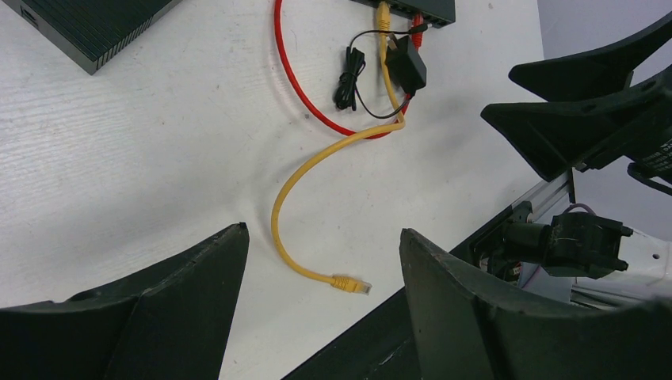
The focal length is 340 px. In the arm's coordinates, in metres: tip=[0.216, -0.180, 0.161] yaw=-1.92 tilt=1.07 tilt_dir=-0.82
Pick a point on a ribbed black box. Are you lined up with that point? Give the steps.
Ribbed black box: at (89, 27)
Going straight down, the gripper lands at: (206, 216)
Error right in the picture ≈ -0.079 m
Error up in the picture ≈ 0.115 m
Picture right, in the arm's axes = (cos(yaw), sin(yaw)) = (cos(-1.92), sin(-1.92)) = (-0.342, -0.940)
Picture up, in the arm's axes = (-sin(yaw), cos(yaw)) = (0.940, -0.342)
Move = error right * picture right + error up * picture up = -0.079 * (-0.342, -0.940) + 0.115 * (0.940, -0.342) = (0.135, 0.035) m
Target = tip + move = (0.216, -0.180) + (0.135, 0.035) = (0.351, -0.145) m
Distance to move = sqrt(0.135^2 + 0.035^2) = 0.139 m
Lined up (within 0.02 m)? 0.139 >= 0.02, so no
